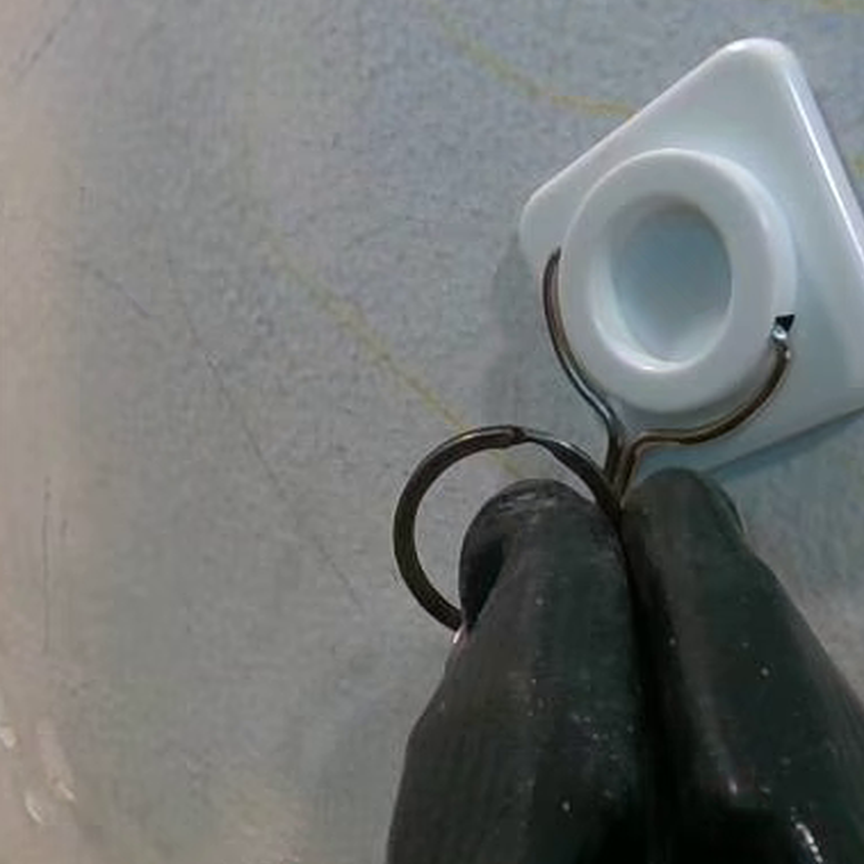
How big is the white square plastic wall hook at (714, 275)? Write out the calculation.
Actual span ≈ 4.0 cm
Edge pixels: (639, 112), (789, 437)
Span in pixels = √((789 - 639)² + (437 - 112)²) = 358 px
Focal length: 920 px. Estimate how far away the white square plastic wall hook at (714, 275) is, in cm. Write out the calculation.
Distance = focal length · actual span / span in pixels = 920 · 4.0 / 358 = 10.3 cm
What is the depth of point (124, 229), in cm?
17.3
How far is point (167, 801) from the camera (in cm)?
20.2
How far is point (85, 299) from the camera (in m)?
0.19
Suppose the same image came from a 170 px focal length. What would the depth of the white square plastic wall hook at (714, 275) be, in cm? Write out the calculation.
Distance = focal length · actual span / span in pixels = 170 · 4.0 / 358 = 1.9 cm
